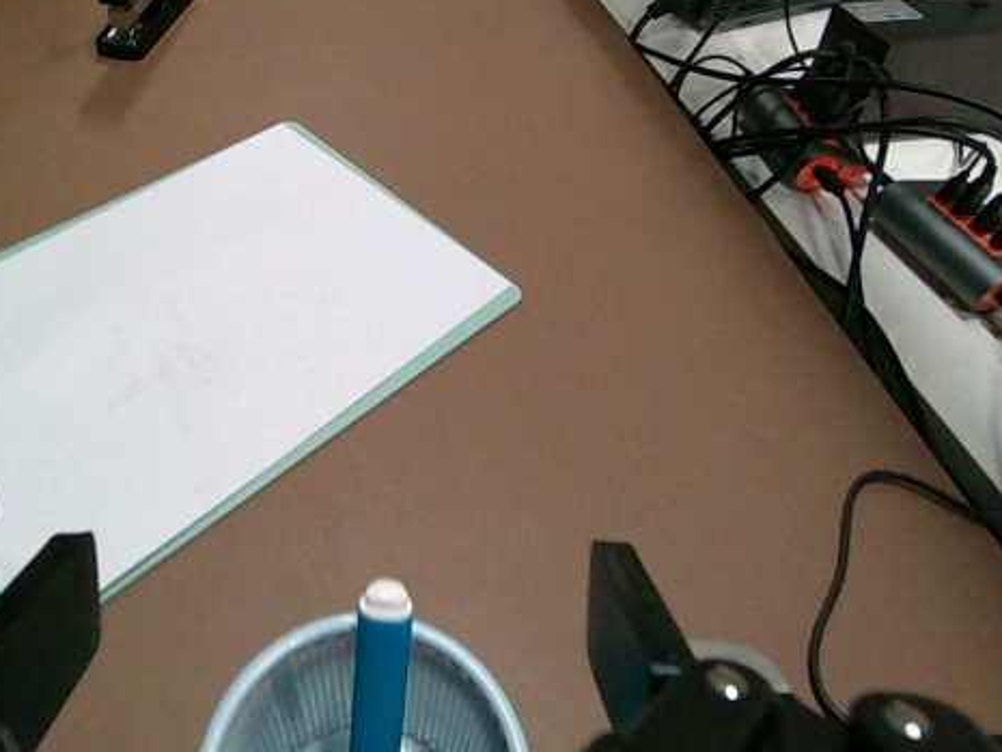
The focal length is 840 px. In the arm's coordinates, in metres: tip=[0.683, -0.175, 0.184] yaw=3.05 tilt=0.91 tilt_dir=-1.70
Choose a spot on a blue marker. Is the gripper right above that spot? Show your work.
Blue marker: pixel (384, 608)
Spot straight below the gripper: (353, 721)
Offset right in the picture ≈ 0.008 m
Offset up in the picture ≈ 0.020 m
Picture right, in the arm's axes = (cos(yaw), sin(yaw)) = (cos(3.05), sin(3.05)) = (-0.996, 0.091)
Picture up, in the arm's axes = (-sin(yaw), cos(yaw)) = (-0.091, -0.996)
Move = offset right × picture right + offset up × picture up = 0.008 × (-0.996, 0.091) + 0.020 × (-0.091, -0.996) = (-0.010, -0.019) m
New position = tip + move = (0.683, -0.175) + (-0.010, -0.019) = (0.673, -0.194) m
Length of the move = √((-0.010)² + (-0.019)²) = 0.021 m
Lined up (within 0.02 m)? 0.021 ≥ 0.02, so no
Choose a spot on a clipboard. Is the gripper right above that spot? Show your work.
Clipboard: pixel (110, 380)
Spot straight below the gripper: (353, 721)
Offset right in the picture ≈ -0.127 m
Offset up in the picture ≈ 0.183 m
Picture right, in the arm's axes = (cos(yaw), sin(yaw)) = (cos(3.05), sin(3.05)) = (-0.996, 0.091)
Picture up, in the arm's axes = (-sin(yaw), cos(yaw)) = (-0.091, -0.996)
Move = offset right × picture right + offset up × picture up = -0.127 × (-0.996, 0.091) + 0.183 × (-0.091, -0.996) = (0.110, -0.194) m
New position = tip + move = (0.683, -0.175) + (0.110, -0.194) = (0.793, -0.369) m
Length of the move = √(0.110² + (-0.194)²) = 0.223 m
Lined up (within 0.02 m)? 0.223 ≥ 0.02, so no
